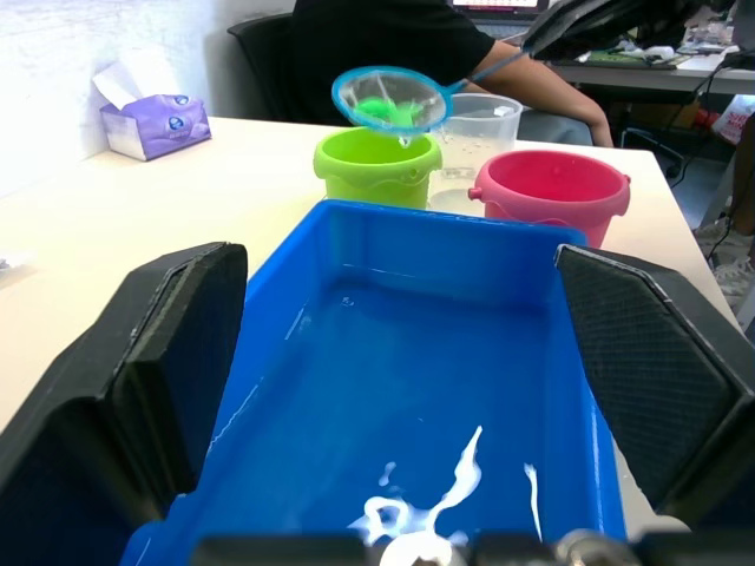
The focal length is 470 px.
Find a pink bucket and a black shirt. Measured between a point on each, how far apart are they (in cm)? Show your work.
Pink bucket: at (538, 188), depth ~ 39.8 cm
Black shirt: at (339, 35), depth ~ 88.3 cm
Difference in the image plane ~ 44.8 cm
Depth difference = 88.3 - 39.8 = 48.5 cm
Straight-line distance = sqrt(difference in the image plane**2 + depth difference**2) = sqrt(44.8**2 + 48.5**2) = 66.0 cm
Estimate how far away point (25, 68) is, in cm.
61.6
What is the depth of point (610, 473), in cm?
16.3
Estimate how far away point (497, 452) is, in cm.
24.3
